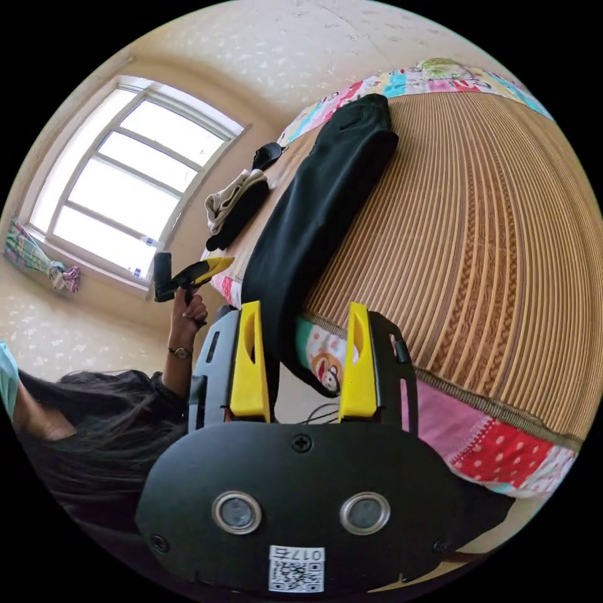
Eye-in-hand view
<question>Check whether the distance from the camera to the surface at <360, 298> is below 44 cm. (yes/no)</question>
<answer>Yes</answer>
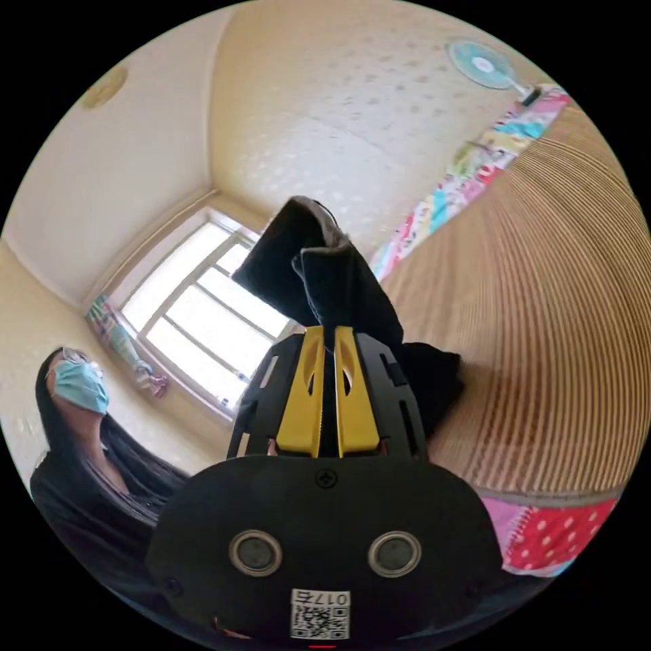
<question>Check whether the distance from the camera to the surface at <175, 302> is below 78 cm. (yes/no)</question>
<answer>No</answer>
